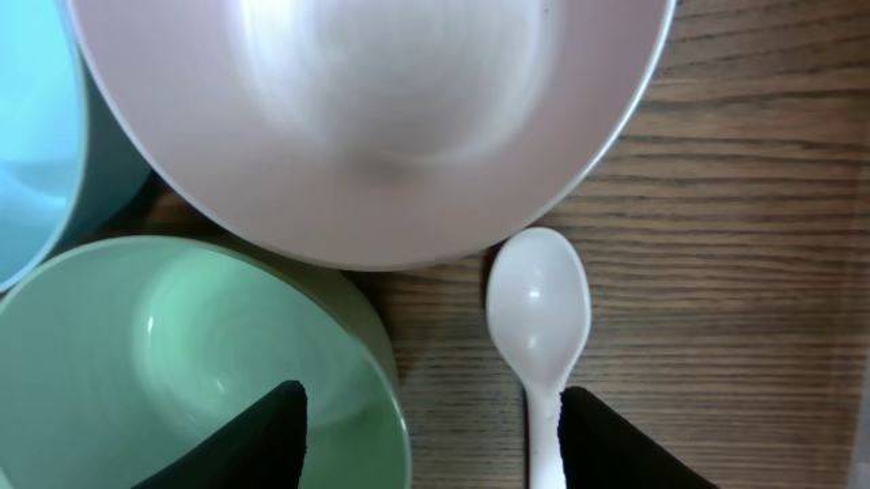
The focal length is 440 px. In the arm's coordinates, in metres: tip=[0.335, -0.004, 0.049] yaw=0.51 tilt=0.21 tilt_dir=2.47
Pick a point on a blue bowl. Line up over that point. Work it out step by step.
Blue bowl: at (52, 197)
Spot straight below the gripper: (447, 301)
Offset right in the image ≈ -0.136 m
Offset up in the image ≈ 0.031 m
Image right, in the arm's axes = (cos(yaw), sin(yaw)) = (cos(0.51), sin(0.51)) = (0.873, 0.488)
Image up, in the arm's axes = (-sin(yaw), cos(yaw)) = (-0.488, 0.873)
Move = offset right * image right + offset up * image up = -0.136 * (0.873, 0.488) + 0.031 * (-0.488, 0.873) = (-0.134, -0.039) m
New position = tip + move = (0.335, -0.004) + (-0.134, -0.039) = (0.201, -0.043) m
Distance to move = sqrt((-0.134)^2 + (-0.039)^2) = 0.140 m
Lined up before the move (within 0.02 m)? 0.140 >= 0.02, so no
